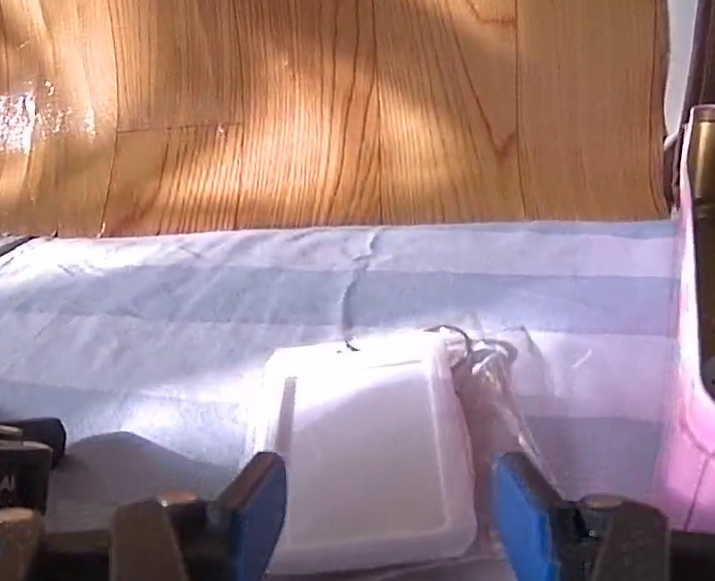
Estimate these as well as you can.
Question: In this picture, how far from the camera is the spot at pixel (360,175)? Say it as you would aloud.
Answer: Forty-seven centimetres

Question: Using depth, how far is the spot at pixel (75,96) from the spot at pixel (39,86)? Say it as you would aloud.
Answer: Three centimetres

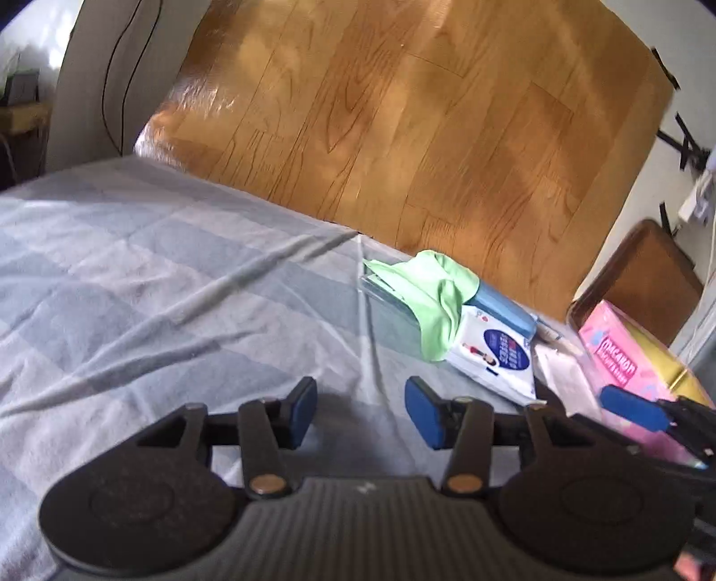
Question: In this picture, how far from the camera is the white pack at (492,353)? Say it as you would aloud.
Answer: Twenty-three centimetres

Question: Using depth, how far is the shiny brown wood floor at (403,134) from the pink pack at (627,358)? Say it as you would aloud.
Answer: Forty-three centimetres

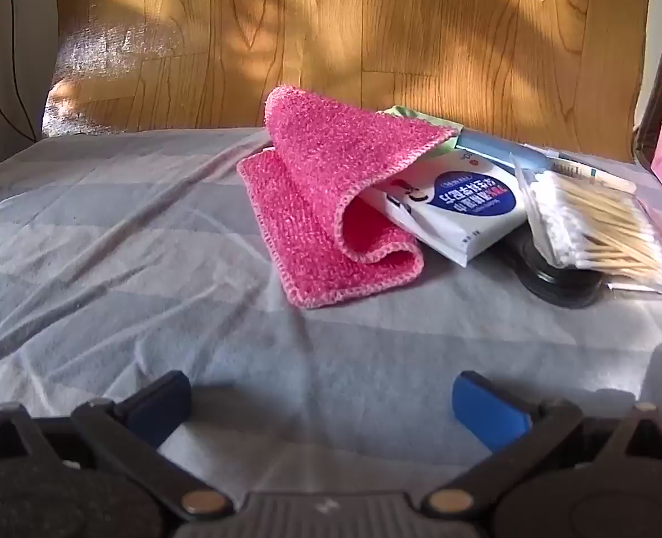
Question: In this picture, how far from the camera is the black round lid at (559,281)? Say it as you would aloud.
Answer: Nineteen centimetres

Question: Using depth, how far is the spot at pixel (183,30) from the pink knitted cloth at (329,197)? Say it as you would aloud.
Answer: Thirty-eight centimetres

